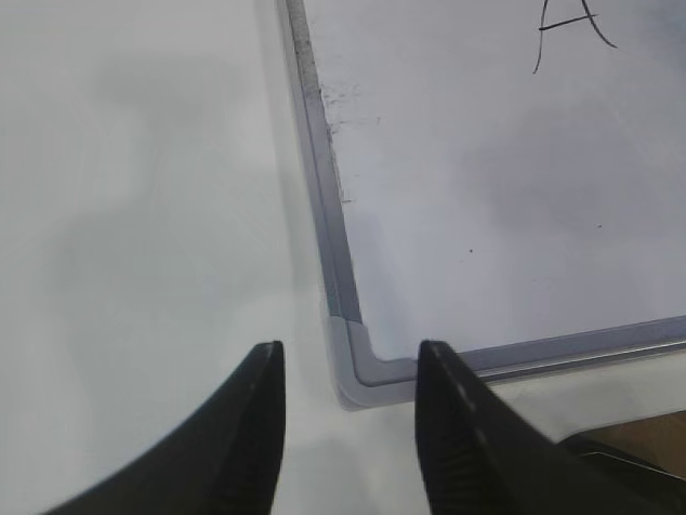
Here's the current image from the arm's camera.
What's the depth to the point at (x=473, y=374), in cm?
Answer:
10.1
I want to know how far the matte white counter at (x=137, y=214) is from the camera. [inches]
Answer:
12.1
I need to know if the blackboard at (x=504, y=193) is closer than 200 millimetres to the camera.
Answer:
no
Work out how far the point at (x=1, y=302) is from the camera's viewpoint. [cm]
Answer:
28.8
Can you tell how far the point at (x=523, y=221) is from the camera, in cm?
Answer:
30.6
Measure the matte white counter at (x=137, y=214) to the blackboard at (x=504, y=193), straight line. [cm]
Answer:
21.3
